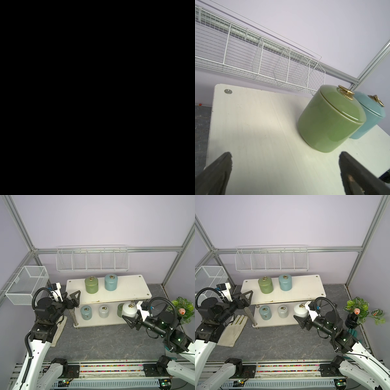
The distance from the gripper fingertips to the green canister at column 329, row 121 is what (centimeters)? 8.4 centimetres.
